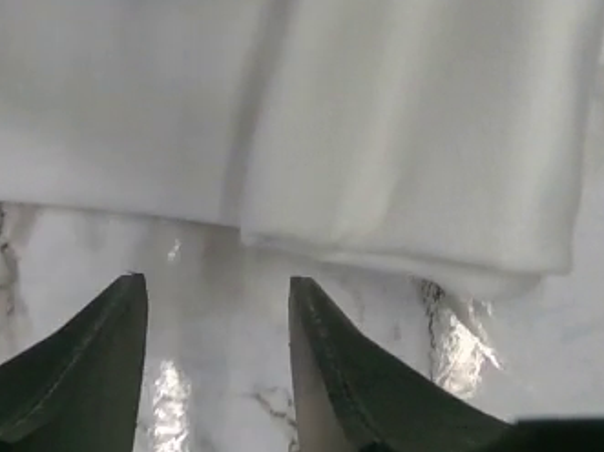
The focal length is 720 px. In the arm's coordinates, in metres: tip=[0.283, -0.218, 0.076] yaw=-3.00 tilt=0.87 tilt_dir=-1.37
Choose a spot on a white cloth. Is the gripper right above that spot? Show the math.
White cloth: pixel (316, 35)
Going straight down, the gripper lands at: (238, 266)
Gap right in the image ≈ 0.023 m
Gap up in the image ≈ 0.062 m
Image right, in the arm's axes = (cos(yaw), sin(yaw)) = (cos(-3.00), sin(-3.00)) = (-0.990, -0.141)
Image up, in the arm's axes = (-sin(yaw), cos(yaw)) = (0.141, -0.990)
Move = gap right * image right + gap up * image up = 0.023 * (-0.990, -0.141) + 0.062 * (0.141, -0.990) = (-0.014, -0.065) m
Target = tip + move = (0.283, -0.218) + (-0.014, -0.065) = (0.269, -0.283) m
Length of the move = sqrt((-0.014)^2 + (-0.065)^2) = 0.066 m
Lined up (within 0.02 m)? 0.066 >= 0.02, so no
